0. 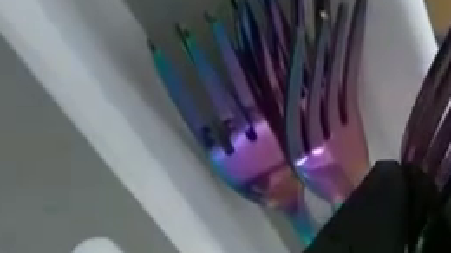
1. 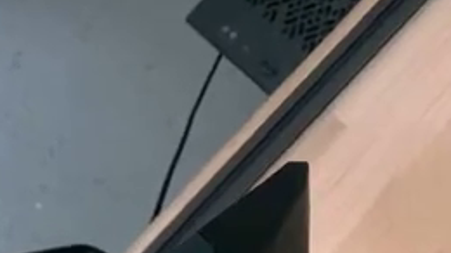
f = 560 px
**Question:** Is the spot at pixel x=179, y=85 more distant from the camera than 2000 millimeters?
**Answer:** no

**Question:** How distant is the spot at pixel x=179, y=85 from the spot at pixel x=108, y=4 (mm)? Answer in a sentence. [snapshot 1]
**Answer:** My estimate is 271 millimeters.

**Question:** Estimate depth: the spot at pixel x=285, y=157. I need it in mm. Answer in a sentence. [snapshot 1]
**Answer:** The spot at pixel x=285, y=157 sits about 364 millimeters away.

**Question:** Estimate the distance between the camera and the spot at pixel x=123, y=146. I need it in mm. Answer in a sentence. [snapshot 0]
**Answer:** Its depth is about 145 millimeters.

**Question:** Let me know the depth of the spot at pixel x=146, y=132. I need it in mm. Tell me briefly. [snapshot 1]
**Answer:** Looks like 1332 millimeters.

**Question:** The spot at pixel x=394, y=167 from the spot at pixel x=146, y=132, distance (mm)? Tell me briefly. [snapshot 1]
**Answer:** Close to 1029 millimeters.

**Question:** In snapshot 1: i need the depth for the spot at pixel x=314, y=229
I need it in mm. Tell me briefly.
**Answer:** Depth: 353 millimeters.

